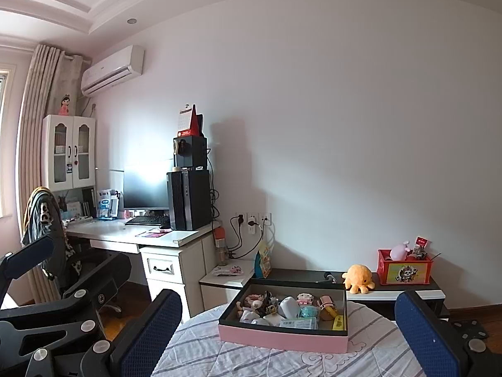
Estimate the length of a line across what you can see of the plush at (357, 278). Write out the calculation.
Actual size ≈ 17.3 cm
Edge pixels: (353, 264), (362, 293)
Apparent size = √((362 - 353)² + (293 - 264)²) = 30 px
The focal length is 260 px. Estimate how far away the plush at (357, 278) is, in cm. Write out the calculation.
Distance from the camera = focal length · actual size / apparent size = 260 · 17.3 / 30 = 149.9 cm
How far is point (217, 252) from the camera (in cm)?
170.7
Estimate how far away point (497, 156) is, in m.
1.354
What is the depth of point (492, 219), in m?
1.431
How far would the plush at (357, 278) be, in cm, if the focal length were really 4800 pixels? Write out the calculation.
Distance from the camera = focal length · actual size / apparent size = 4800 · 17.3 / 30 = 2768.0 cm
